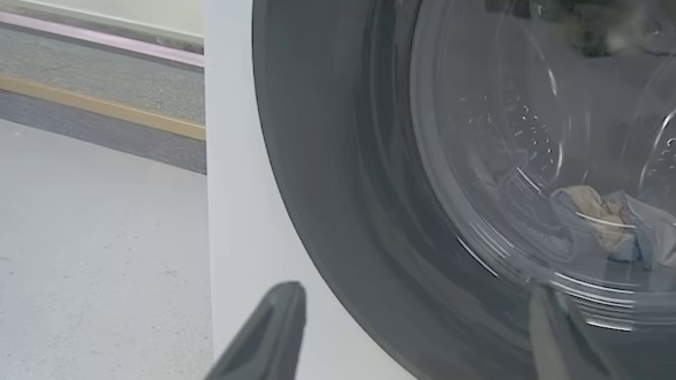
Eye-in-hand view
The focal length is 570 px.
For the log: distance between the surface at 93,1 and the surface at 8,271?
About 94.2cm.

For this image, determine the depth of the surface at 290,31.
About 34.5cm.

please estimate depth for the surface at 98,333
About 81.4cm.

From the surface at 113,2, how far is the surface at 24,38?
About 27.3cm.

